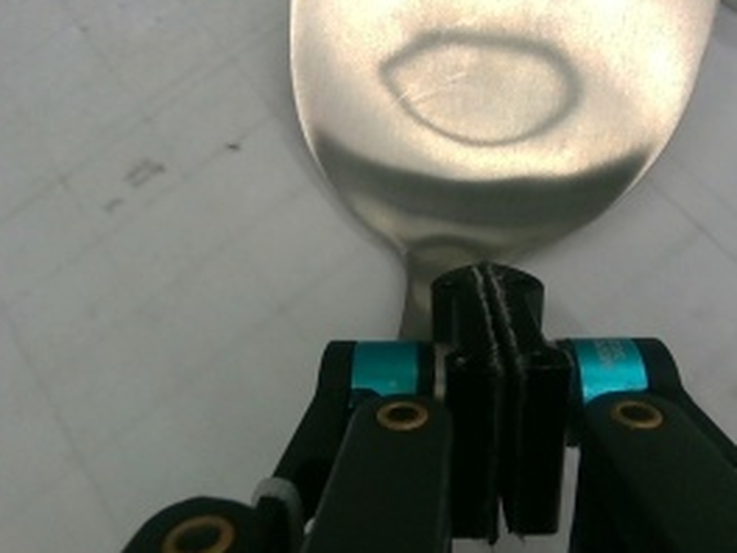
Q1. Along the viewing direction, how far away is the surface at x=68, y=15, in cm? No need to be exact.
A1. 16 centimeters

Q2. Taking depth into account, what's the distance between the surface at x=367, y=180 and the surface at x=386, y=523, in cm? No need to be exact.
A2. 7 centimeters

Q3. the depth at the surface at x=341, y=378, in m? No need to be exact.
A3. 0.08 meters

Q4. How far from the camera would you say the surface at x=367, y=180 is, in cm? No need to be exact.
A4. 11 centimeters

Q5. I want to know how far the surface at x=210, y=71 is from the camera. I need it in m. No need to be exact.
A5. 0.15 meters

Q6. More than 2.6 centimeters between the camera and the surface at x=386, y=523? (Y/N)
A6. Y

